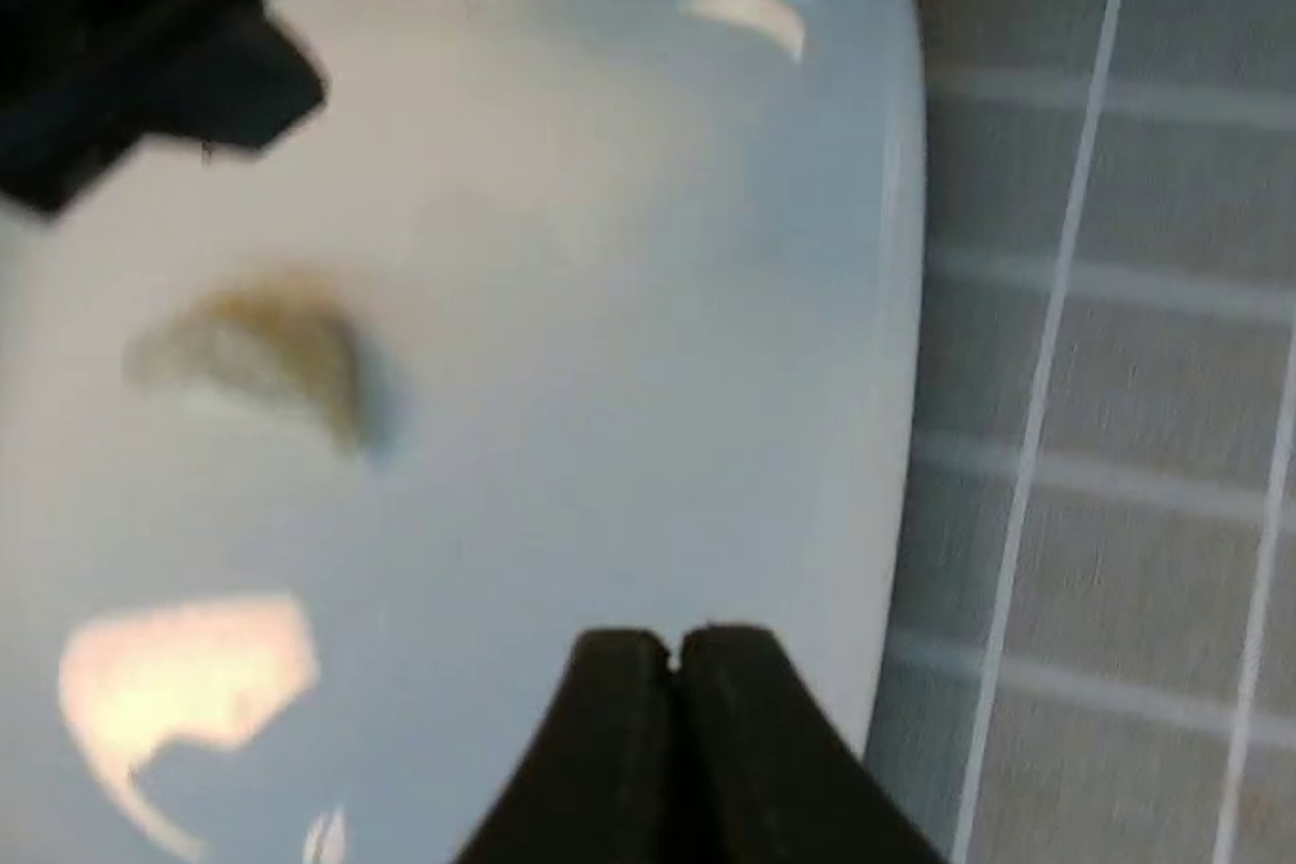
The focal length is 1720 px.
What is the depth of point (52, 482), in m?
0.415
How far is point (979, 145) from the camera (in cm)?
37.7
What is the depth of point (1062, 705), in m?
0.341
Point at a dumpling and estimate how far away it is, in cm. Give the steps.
Location: (263, 358)
Edge pixels: (253, 402), (291, 286)
Size in pixels = √((291 - 253)² + (402 - 286)²) = 122 px
Real size ≈ 3.0 cm
Distance from the camera = focal length · real size / size in pixels = 1720 · 3.0 / 122 = 42.3 cm
